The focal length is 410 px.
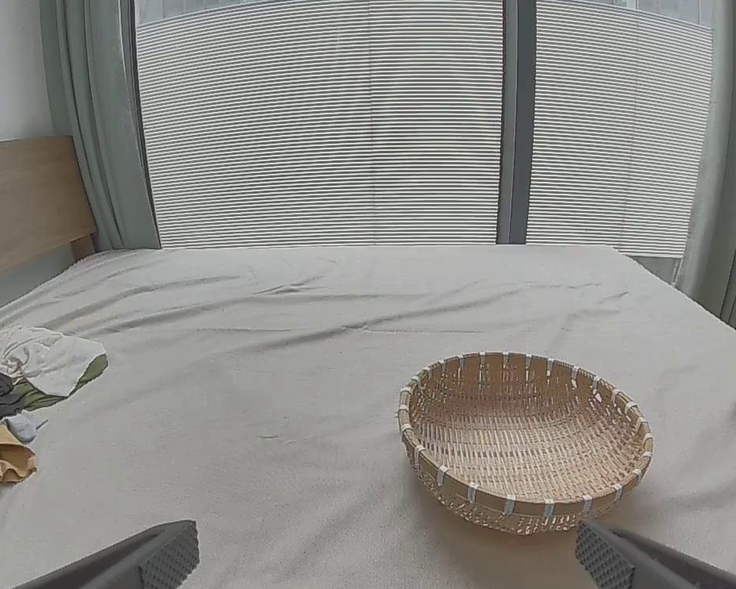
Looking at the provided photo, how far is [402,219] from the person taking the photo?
4.942 feet

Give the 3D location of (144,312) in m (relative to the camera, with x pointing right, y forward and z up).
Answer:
(-0.524, 0.898, -0.036)

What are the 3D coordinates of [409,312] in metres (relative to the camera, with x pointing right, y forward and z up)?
(0.085, 0.849, -0.036)

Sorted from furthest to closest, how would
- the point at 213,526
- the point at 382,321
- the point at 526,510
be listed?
1. the point at 382,321
2. the point at 213,526
3. the point at 526,510

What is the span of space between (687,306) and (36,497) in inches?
50.43

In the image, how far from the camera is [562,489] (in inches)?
14.97

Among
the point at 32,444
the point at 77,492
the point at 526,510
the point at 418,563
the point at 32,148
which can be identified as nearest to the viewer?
the point at 526,510

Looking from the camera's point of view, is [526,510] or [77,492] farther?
[77,492]

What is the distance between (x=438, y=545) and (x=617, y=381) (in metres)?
0.410

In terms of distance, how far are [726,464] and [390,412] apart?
0.443m

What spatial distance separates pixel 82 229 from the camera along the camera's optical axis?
4.608 ft

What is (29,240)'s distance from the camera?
114.6cm

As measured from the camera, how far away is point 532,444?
46.6cm

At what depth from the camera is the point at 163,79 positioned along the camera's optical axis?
1.390 metres

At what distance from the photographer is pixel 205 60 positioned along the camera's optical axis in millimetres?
1362

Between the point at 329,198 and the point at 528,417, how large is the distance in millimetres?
1173

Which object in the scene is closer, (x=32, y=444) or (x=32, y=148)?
(x=32, y=444)

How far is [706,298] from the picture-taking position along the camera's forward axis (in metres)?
1.269

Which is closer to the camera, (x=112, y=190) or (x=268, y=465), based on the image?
(x=268, y=465)

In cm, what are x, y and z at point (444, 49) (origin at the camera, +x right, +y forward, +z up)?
(25.7, 131.1, 85.6)

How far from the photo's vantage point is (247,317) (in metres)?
0.855

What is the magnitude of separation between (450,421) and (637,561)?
0.450 m

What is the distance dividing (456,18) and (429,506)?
1495mm
